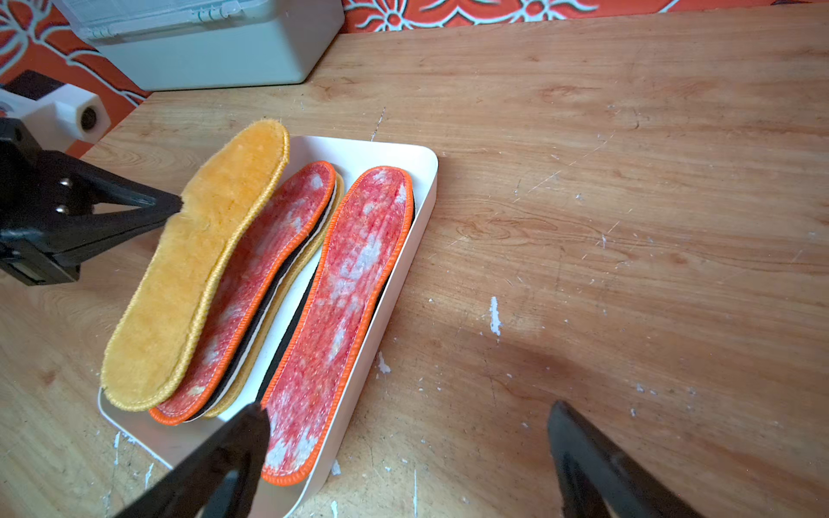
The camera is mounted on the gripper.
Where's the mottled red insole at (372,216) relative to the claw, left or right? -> left
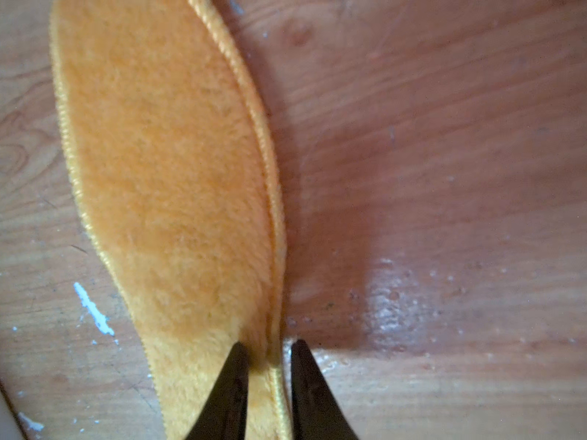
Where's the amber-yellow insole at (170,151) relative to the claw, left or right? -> left
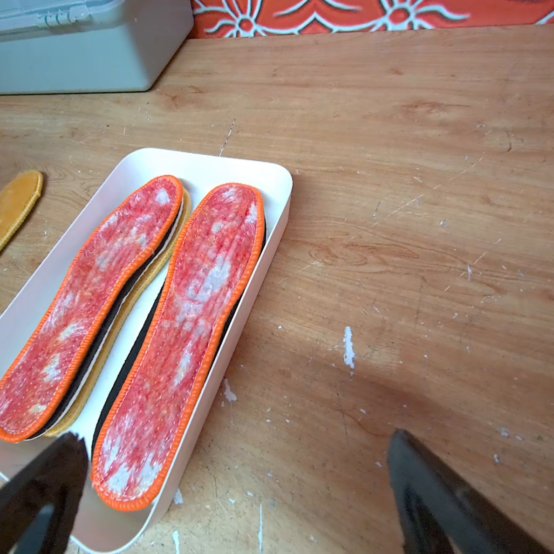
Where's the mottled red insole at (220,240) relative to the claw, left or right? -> left
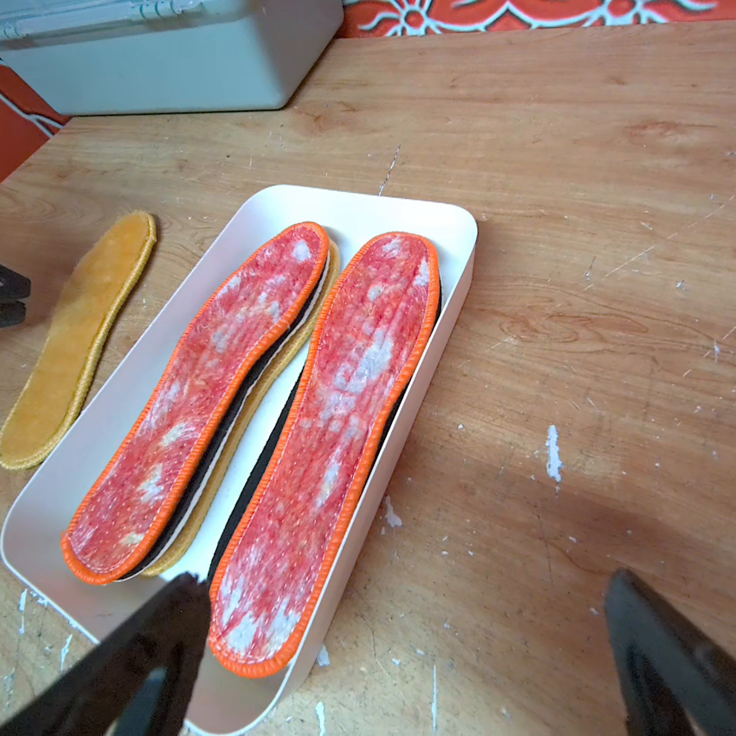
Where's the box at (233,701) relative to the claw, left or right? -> left
